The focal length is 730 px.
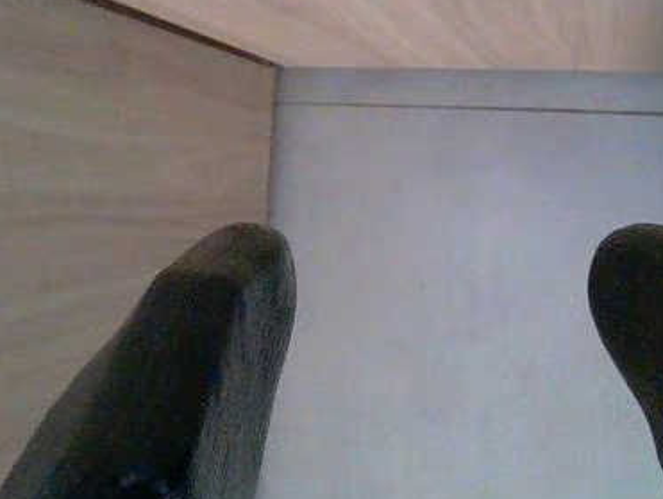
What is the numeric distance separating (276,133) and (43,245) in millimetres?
348

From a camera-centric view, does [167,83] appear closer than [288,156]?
Yes

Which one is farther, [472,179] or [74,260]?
[472,179]

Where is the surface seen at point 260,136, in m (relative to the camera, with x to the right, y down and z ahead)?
(-0.070, -0.110, 0.707)

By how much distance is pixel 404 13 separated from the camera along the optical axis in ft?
1.452

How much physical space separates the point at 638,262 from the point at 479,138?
0.617 m

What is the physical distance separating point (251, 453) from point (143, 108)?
1.566 ft

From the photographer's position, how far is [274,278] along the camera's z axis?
0.287ft

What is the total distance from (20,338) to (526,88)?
0.472m

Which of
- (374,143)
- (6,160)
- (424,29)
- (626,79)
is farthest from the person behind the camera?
(374,143)

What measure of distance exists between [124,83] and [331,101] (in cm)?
28.1

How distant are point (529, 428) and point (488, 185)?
0.791 feet

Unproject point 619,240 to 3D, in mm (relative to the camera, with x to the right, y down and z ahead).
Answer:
(39, -1, 95)

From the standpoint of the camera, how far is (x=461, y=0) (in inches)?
15.90

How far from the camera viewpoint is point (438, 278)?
0.714 metres

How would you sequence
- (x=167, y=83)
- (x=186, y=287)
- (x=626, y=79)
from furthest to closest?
1. (x=626, y=79)
2. (x=167, y=83)
3. (x=186, y=287)

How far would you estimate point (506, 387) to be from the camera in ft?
2.299

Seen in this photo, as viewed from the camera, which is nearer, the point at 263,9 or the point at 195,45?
the point at 263,9

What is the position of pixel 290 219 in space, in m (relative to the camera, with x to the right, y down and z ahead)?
(-0.043, -0.032, 0.765)

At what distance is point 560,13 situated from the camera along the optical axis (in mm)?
415

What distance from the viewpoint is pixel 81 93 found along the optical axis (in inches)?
18.28

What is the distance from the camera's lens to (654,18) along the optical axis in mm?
410

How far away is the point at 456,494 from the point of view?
0.733 m
